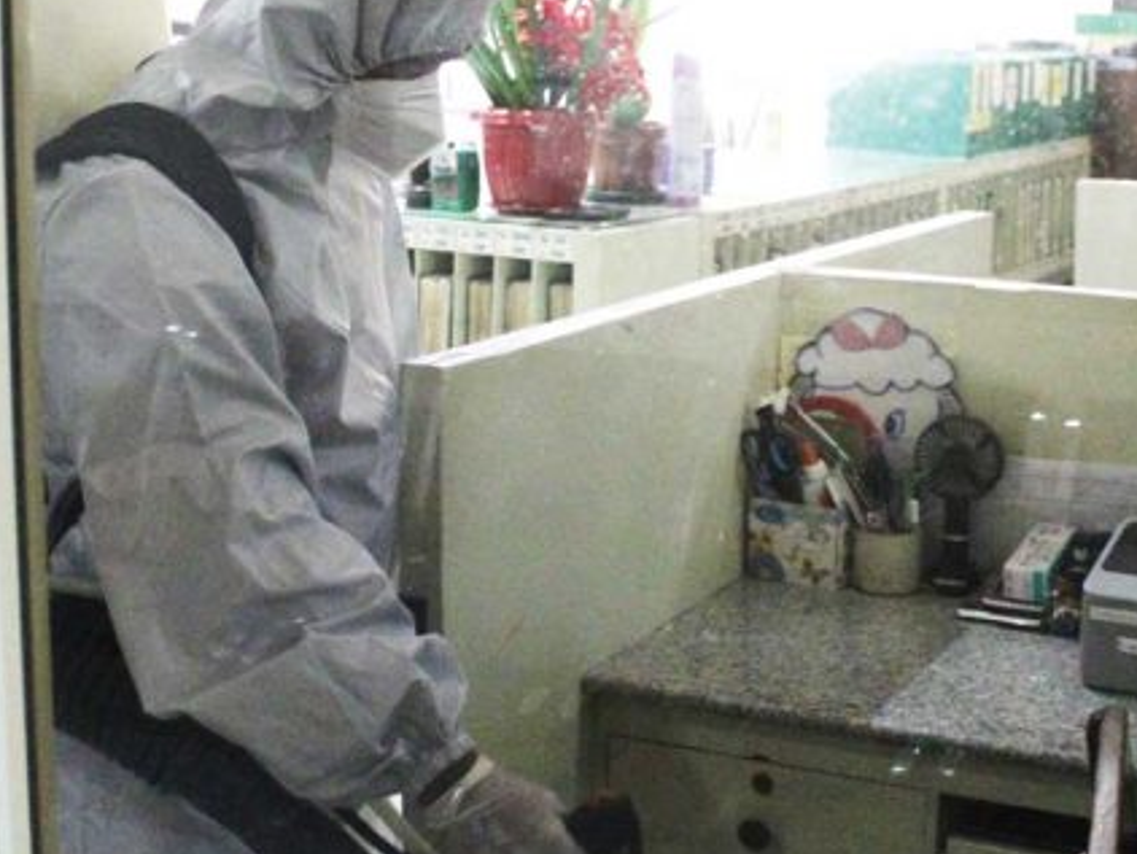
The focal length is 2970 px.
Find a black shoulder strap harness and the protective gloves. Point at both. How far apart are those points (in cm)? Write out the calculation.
Black shoulder strap harness: at (179, 168), depth ~ 248.7 cm
Protective gloves: at (505, 839), depth ~ 267.8 cm
Gap in the image plane ~ 64.6 cm
Depth gap = 267.8 - 248.7 = 19.1 cm
Distance = sqrt(gap in the image plane**2 + depth gap**2) = sqrt(64.6**2 + 19.1**2) = 67.4 cm
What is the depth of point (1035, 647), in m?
3.128
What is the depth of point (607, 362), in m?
3.105
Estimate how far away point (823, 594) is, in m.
3.341
